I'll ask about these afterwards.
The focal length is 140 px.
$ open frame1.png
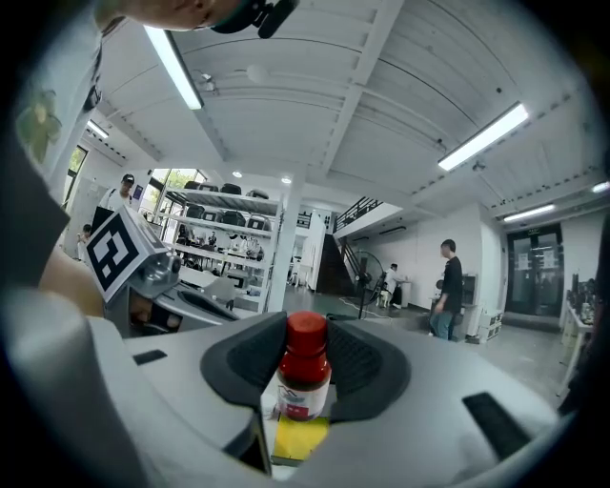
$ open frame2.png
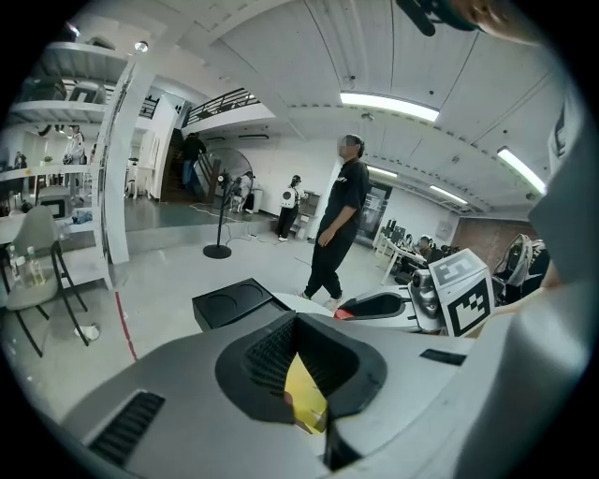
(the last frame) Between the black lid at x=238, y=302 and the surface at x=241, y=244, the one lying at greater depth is the surface at x=241, y=244.
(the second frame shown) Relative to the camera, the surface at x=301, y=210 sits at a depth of 3.76 m.
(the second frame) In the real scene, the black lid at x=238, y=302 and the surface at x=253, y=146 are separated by 5.23 m, point to point.
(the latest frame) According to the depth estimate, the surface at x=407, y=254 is 2.12 m from the camera.
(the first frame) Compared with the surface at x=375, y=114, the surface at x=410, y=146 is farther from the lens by 0.27 m.
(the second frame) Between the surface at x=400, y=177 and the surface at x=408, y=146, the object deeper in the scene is the surface at x=400, y=177.
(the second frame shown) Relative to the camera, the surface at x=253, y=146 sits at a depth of 4.15 m.
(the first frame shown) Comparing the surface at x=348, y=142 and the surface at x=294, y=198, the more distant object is the surface at x=294, y=198.
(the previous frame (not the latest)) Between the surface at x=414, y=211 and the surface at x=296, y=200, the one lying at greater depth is the surface at x=414, y=211.
